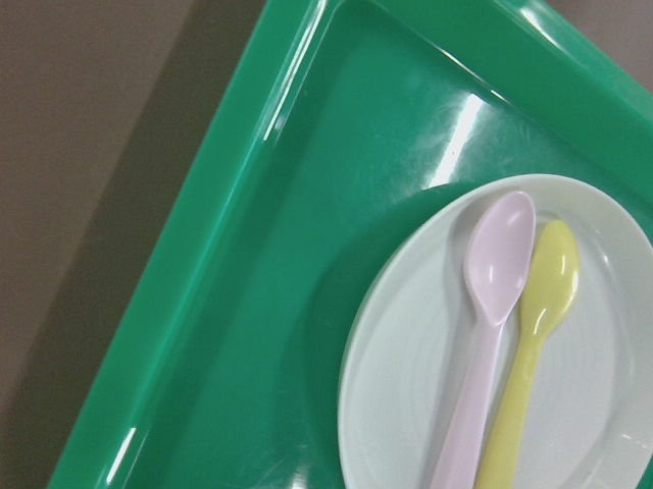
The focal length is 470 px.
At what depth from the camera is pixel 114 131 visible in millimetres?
158

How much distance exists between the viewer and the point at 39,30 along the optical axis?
5.85 inches

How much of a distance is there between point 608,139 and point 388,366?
0.141 m

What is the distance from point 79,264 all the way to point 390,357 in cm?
11.8

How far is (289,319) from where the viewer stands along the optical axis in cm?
18.0

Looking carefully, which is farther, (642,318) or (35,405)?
(642,318)

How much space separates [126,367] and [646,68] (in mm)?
281

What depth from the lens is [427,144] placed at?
19.5cm

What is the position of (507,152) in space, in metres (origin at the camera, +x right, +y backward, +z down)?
(0.080, -0.209, -0.042)

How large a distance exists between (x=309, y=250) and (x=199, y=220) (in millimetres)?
54

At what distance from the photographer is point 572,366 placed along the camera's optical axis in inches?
8.81

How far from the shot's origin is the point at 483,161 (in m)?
0.205

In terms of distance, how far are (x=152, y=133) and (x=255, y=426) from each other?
0.113 m

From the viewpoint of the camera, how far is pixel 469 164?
8.00 inches

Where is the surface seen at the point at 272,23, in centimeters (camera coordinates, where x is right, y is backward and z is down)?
(-1.6, -14.0, -6.6)

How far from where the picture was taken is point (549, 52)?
180mm

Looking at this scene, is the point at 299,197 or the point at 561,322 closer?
the point at 299,197

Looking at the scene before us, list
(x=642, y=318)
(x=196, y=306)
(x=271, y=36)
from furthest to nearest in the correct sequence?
1. (x=642, y=318)
2. (x=196, y=306)
3. (x=271, y=36)

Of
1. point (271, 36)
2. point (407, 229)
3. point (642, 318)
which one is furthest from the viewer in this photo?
point (642, 318)

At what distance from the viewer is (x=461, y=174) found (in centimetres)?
20.2

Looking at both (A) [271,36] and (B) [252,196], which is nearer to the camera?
(A) [271,36]

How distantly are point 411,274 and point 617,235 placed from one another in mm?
104

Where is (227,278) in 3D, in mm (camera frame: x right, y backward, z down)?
(-36, -170, 12)
